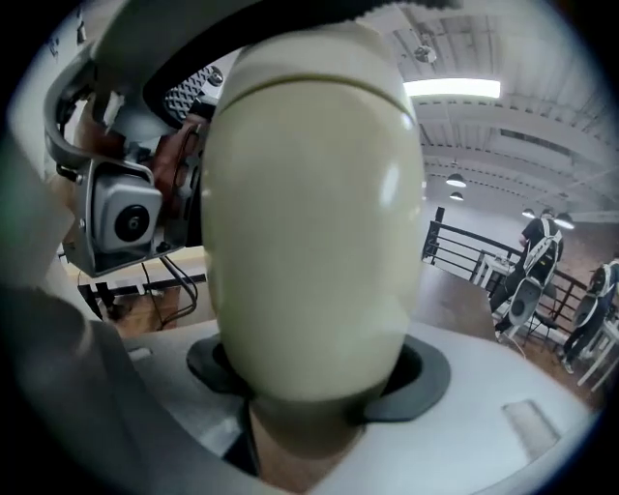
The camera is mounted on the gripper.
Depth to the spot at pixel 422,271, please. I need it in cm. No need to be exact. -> 74 centimetres.
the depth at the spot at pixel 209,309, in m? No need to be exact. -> 0.33 metres.
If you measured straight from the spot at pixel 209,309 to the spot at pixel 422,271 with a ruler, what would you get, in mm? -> 1002 millimetres.
